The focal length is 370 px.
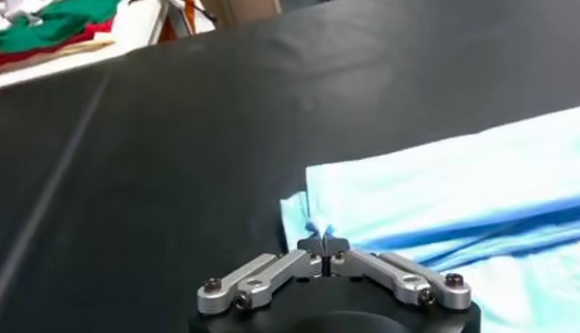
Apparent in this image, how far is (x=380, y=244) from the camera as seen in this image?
0.808 feet

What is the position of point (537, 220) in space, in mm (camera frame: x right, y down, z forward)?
(168, 37, 239)

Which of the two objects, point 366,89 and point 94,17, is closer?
point 366,89

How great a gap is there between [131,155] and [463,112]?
318 millimetres

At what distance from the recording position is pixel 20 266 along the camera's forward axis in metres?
0.30

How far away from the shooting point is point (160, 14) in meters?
0.75

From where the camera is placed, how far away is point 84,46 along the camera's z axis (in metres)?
0.59

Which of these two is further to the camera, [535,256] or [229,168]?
[229,168]

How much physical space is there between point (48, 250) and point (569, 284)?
0.38 meters

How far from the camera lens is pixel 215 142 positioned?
1.173 ft

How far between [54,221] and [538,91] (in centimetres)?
44.2

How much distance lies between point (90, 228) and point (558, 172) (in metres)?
0.36

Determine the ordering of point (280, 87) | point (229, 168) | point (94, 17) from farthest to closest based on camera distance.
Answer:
point (94, 17) → point (280, 87) → point (229, 168)

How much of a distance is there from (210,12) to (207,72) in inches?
59.67

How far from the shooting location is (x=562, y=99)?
0.29 m

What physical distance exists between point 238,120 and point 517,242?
265mm

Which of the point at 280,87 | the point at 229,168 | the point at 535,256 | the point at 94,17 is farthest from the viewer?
the point at 94,17

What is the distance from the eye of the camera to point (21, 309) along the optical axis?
27.3cm

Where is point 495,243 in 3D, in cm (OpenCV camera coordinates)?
(13.8, 5.2, 23.8)

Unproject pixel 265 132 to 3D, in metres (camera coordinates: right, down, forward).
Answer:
(-0.023, -0.033, 0.351)

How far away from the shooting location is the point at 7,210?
1.163ft

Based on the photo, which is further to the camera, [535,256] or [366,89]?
[366,89]

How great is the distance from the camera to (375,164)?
275 millimetres
